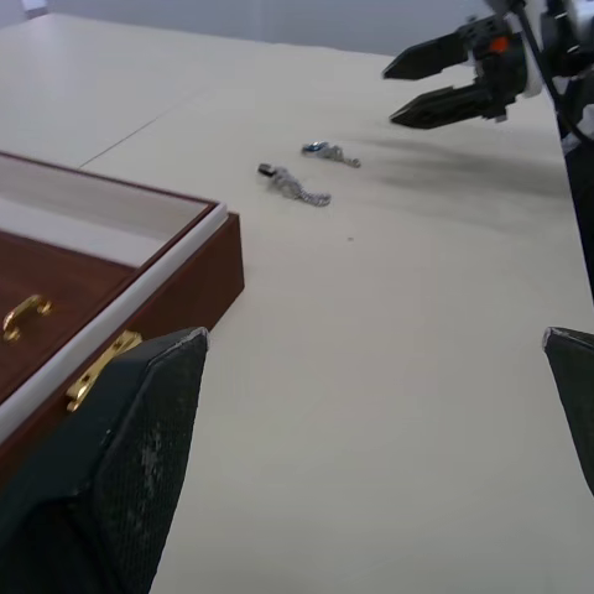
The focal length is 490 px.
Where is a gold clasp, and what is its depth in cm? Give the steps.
Pixel: (126, 334)
Edge pixels: (68, 403), (135, 333)
Size in the image = sqrt((135 - 68)**2 + (403 - 333)**2) = 97 px
True size ~ 3.4 cm
Depth = focal length * true size / size in the image = 490 * 3.4 / 97 = 17.2 cm
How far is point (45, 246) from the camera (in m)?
0.210
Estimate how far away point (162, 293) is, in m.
0.204
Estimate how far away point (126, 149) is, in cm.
42.3
